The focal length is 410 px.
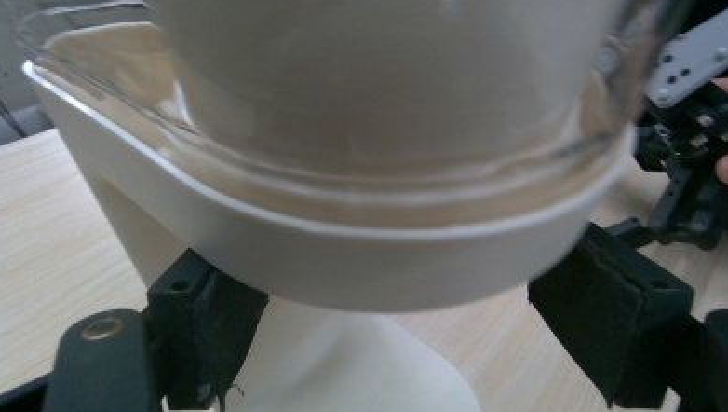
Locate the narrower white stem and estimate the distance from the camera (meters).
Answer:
[337, 379], 0.218 meters

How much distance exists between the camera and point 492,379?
22.8cm

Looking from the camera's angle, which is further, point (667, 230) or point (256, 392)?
point (667, 230)

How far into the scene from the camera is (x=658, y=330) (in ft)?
0.218

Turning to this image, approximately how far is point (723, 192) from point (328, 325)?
0.269m

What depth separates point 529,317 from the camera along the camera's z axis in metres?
0.258

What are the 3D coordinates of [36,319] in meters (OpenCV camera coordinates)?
(-0.216, 0.075, 0.261)

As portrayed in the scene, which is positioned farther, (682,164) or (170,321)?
(682,164)

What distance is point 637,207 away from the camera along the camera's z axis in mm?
322

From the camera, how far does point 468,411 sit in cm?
21.0

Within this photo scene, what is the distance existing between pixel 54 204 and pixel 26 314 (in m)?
0.129

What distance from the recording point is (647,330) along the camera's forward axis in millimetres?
66

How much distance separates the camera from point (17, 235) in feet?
1.070

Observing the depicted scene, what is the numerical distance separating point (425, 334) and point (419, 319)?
0.038 feet

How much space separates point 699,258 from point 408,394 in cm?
24.6

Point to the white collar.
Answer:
[337, 258]

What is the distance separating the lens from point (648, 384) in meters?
0.069

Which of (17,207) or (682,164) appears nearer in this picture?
(682,164)

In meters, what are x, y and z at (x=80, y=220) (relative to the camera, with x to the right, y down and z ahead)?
(-0.240, 0.013, 0.338)
